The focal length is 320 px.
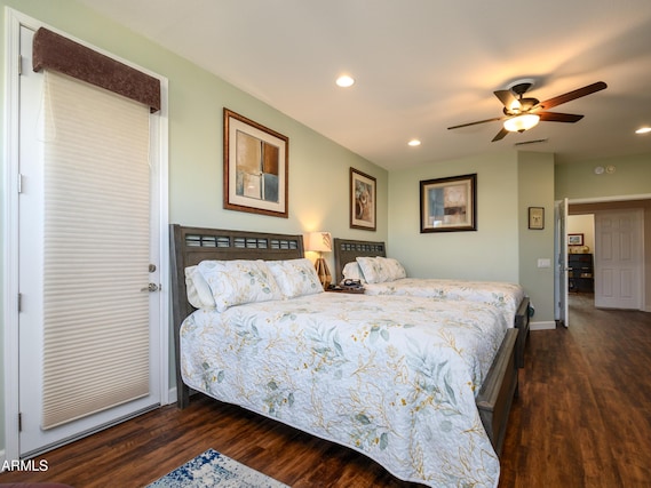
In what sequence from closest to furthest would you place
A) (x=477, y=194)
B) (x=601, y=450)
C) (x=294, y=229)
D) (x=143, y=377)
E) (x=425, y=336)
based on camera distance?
1. (x=425, y=336)
2. (x=601, y=450)
3. (x=143, y=377)
4. (x=294, y=229)
5. (x=477, y=194)

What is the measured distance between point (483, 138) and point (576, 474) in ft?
12.7

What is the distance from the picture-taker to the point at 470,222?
5.27m

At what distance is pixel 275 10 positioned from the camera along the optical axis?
2.13 meters

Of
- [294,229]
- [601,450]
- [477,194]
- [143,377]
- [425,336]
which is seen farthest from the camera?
[477,194]

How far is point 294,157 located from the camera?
3813mm

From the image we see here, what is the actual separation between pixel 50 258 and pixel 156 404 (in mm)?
1270

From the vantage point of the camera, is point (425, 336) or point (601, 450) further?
point (601, 450)

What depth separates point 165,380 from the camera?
250cm

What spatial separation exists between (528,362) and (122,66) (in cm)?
452

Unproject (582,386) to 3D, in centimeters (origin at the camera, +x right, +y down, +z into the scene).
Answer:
(225, 125, 279)

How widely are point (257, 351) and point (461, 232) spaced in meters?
4.36

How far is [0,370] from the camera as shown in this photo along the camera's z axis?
179 cm

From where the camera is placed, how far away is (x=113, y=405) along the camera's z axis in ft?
7.25

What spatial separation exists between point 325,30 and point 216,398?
271 centimetres

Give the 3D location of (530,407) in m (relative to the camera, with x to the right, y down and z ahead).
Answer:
(1.56, 1.24, 2.44)

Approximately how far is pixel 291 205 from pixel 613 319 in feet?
19.9

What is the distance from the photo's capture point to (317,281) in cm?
324

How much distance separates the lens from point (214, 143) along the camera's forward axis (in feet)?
9.57

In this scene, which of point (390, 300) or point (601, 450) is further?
point (390, 300)

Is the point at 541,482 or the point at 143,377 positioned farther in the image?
the point at 143,377

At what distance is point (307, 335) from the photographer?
1892 mm

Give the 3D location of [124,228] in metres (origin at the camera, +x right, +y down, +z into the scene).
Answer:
(-1.40, -0.11, 2.30)
